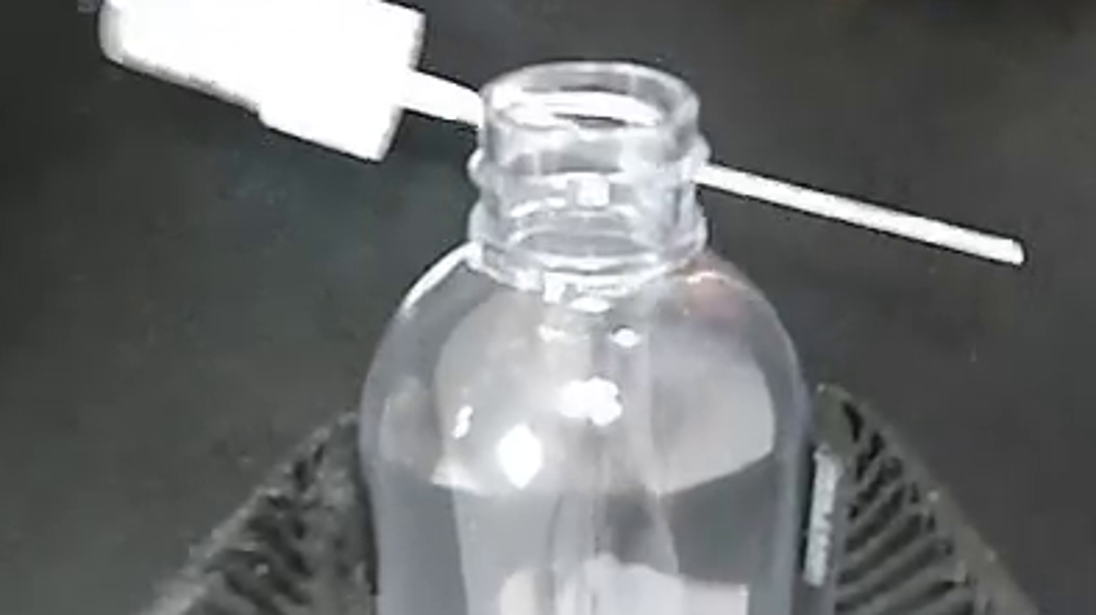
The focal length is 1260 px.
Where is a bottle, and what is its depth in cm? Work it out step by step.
Location: (585, 410)
Edge pixels: (374, 518), (799, 518)
Span in pixels = 799 - 374 = 425 px
Real span ≈ 4.1 cm
Distance = focal length · real span / span in pixels = 1260 · 4.1 / 425 = 12.2 cm
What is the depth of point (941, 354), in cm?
21.0
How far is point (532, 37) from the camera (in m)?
0.198
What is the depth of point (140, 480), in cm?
20.2
